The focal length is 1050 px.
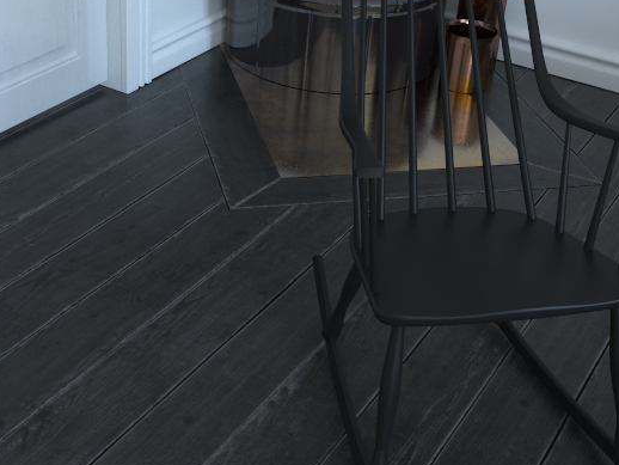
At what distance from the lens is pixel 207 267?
2512 millimetres

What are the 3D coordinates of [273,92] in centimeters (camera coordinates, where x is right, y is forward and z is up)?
(-12, 336, 45)

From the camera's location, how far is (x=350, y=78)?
2.00 meters

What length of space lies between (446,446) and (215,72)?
1.78 m

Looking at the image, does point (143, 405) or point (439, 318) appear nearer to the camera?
point (439, 318)

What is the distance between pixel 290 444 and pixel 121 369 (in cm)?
40

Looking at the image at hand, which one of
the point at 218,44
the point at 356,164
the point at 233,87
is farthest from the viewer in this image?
the point at 218,44

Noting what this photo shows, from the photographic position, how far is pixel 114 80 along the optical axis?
3.28 metres

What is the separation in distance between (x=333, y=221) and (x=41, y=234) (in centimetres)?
74

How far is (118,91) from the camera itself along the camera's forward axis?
3.29 meters

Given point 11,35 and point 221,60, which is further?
point 221,60

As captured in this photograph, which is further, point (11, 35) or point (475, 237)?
point (11, 35)

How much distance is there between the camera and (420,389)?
7.23 ft

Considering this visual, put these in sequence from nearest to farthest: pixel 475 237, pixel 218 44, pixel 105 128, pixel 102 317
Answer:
pixel 475 237 < pixel 102 317 < pixel 105 128 < pixel 218 44

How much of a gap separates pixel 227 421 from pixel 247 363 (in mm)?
179

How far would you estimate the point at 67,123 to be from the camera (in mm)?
3074

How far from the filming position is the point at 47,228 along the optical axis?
2.60 metres

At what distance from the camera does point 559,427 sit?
215 cm

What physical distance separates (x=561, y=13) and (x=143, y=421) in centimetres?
221

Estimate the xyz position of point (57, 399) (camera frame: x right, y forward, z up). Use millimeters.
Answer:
(-497, 2089, -329)

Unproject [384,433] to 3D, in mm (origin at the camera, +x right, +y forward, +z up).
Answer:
(128, 1851, -345)

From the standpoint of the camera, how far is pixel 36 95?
9.91ft

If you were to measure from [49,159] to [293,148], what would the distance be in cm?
69
